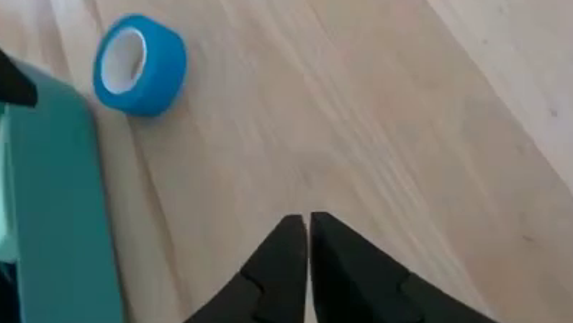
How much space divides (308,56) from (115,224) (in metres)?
0.168

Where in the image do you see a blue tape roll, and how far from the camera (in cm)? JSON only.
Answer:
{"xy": [140, 65], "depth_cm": 29.3}

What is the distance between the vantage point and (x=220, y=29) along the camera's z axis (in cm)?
28.1

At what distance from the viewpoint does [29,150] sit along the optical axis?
0.857 feet

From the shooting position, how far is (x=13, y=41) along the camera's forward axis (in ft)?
1.360

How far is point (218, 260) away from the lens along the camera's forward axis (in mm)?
256

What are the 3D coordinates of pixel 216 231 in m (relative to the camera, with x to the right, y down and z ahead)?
(-0.039, 0.039, 0.260)

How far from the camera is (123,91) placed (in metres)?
0.279

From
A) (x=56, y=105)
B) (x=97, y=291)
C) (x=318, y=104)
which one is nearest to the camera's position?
(x=318, y=104)

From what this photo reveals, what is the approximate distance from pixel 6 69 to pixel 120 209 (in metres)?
0.132

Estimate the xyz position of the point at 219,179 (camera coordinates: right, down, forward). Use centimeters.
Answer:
(-3.8, 1.0, 26.4)

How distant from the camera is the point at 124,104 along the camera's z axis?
28.1cm

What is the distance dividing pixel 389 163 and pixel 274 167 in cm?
6.2

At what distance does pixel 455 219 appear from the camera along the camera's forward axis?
197mm

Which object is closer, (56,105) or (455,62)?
(455,62)

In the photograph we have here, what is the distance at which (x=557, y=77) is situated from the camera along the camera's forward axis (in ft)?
0.609

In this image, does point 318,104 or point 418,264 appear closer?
point 418,264

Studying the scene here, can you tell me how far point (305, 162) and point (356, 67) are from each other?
53 mm
